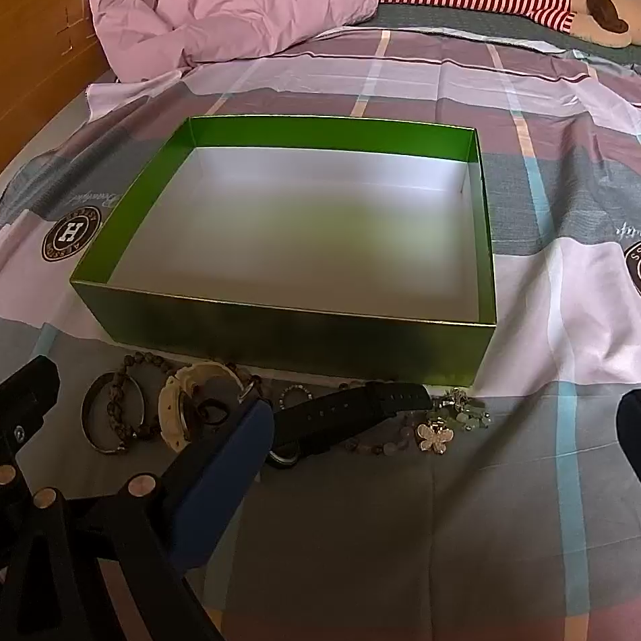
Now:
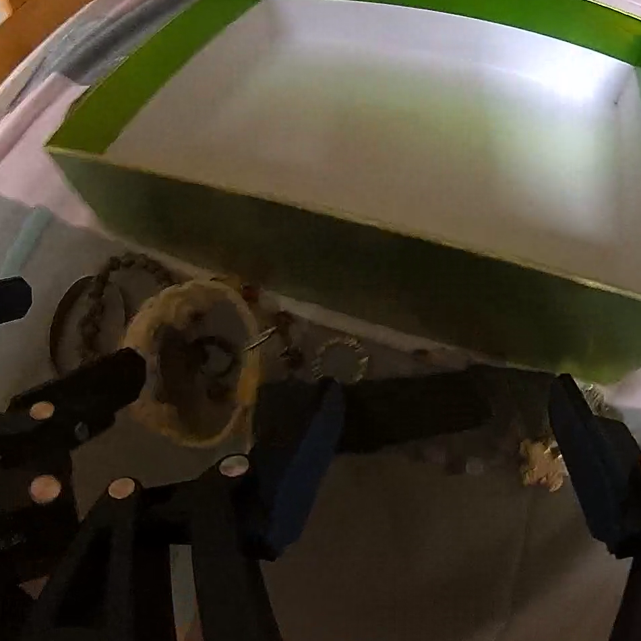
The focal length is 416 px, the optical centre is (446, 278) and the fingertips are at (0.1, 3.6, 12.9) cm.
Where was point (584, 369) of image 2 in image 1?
[449, 378]
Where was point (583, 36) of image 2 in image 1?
[426, 150]
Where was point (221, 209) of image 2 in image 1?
[198, 314]
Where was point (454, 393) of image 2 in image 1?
[354, 402]
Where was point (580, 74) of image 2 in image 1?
[432, 175]
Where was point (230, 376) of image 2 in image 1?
[225, 423]
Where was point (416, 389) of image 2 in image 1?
[329, 403]
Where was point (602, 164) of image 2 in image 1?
[451, 239]
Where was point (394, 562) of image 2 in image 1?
[352, 518]
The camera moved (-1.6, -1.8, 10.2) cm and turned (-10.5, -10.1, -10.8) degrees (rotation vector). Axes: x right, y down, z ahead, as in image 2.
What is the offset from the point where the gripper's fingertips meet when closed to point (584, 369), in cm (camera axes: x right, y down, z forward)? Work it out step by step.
Match in image 1: (449, 378)
Lens distortion: too large to triangulate
Estimated depth ≈ 15.4 cm
Right of the camera ≈ 5.4 cm
Down from the camera ≈ 3.6 cm
From the fingertips = (right, down, depth) − fingertips = (5.4, 3.6, 15.4) − (0.1, 3.6, 12.9) = (5.3, 0.0, 2.5) cm
Between the fingers? no
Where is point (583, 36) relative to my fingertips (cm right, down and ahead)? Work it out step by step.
Match in image 1: (426, 150)
Lens distortion: too large to triangulate
Estimated depth ≈ 21.9 cm
Right of the camera ≈ 8.6 cm
Down from the camera ≈ -15.2 cm
From the fingertips = (right, down, depth) − fingertips = (8.6, -15.2, 21.9) − (0.1, 3.6, 12.9) = (8.5, -18.8, 9.0) cm
Between the fingers? no
